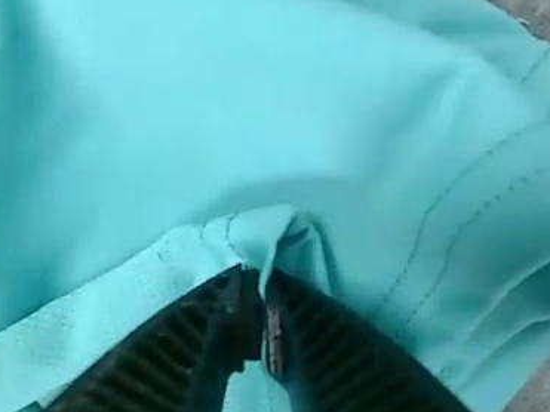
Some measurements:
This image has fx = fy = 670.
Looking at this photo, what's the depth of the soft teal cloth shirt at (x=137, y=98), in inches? It's about 5.5 in away.
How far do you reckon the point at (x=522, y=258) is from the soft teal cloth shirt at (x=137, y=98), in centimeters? Looks like 8.4 cm.
